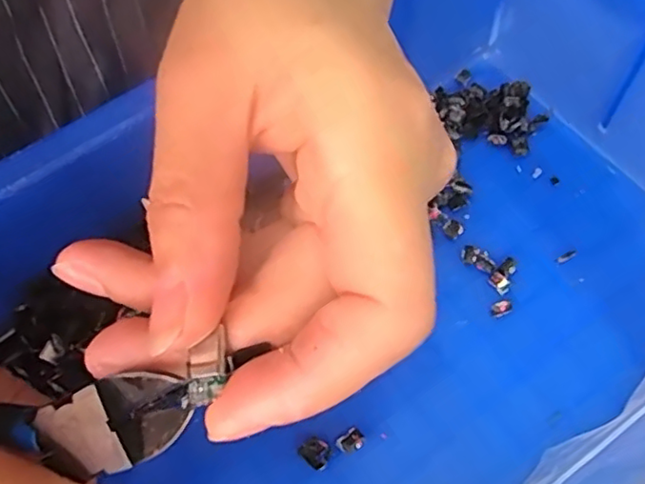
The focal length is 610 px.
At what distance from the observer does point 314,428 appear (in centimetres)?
22.0

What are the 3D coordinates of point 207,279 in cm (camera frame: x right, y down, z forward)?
(-2.2, 0.7, 12.0)

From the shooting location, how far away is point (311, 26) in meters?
0.125

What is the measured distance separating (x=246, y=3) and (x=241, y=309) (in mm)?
63

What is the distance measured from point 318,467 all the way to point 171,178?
0.132 meters

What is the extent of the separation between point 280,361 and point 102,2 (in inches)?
6.70

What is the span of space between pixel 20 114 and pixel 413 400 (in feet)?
0.596

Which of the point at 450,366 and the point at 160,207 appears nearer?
the point at 160,207

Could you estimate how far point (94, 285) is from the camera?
14.7 centimetres

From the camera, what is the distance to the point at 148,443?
0.416ft

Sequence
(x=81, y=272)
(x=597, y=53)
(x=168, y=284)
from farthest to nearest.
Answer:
1. (x=597, y=53)
2. (x=81, y=272)
3. (x=168, y=284)

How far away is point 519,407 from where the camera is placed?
22.3 centimetres

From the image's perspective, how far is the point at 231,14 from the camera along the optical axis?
131 mm

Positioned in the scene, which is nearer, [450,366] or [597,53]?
[450,366]

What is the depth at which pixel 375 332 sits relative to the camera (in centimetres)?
10.6

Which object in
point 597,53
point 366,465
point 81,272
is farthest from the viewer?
point 597,53

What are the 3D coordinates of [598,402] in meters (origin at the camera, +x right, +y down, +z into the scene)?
(0.105, 0.061, 0.223)

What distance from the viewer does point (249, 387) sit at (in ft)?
0.369

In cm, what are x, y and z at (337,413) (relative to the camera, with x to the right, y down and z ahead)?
(0.6, 6.3, 22.2)

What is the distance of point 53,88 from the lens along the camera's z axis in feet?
0.789

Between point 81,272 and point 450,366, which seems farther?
point 450,366

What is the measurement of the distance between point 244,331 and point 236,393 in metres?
0.015

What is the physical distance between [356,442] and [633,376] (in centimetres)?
11.0
